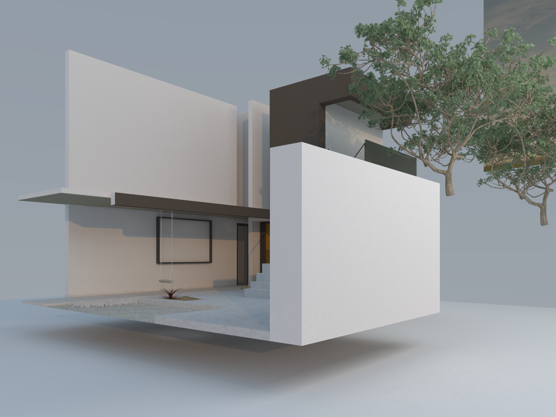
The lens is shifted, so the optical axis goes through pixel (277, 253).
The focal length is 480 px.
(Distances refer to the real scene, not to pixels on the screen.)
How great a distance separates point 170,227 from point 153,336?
4.35 metres

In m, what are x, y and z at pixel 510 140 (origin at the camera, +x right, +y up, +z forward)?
(7.06, 3.43, 14.55)

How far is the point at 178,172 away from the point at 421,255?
8000mm

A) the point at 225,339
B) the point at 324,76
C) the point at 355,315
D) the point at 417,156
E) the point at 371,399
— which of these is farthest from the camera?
the point at 324,76

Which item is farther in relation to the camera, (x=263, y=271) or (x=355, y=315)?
(x=263, y=271)

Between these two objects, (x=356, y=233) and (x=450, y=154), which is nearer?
(x=356, y=233)

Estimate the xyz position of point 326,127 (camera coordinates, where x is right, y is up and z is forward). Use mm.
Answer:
(1334, 3458, 13160)

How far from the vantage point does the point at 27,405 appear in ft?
17.7

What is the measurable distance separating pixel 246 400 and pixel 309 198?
8.10 ft

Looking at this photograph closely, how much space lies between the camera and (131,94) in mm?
12514

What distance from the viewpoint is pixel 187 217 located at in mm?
13923

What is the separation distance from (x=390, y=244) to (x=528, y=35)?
18547 millimetres

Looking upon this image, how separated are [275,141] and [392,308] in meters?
7.90

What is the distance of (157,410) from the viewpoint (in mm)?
5202

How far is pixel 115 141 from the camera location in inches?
479

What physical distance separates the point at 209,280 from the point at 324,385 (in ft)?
29.1

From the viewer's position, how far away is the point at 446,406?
17.5ft

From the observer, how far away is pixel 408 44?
28.7 ft

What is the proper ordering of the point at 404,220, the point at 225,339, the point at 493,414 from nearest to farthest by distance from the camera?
the point at 493,414 → the point at 404,220 → the point at 225,339

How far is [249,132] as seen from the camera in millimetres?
14939

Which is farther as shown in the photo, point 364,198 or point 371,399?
point 364,198

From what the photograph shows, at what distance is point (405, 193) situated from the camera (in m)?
7.68

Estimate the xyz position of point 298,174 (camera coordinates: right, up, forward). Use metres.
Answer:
(0.24, 0.93, 5.57)
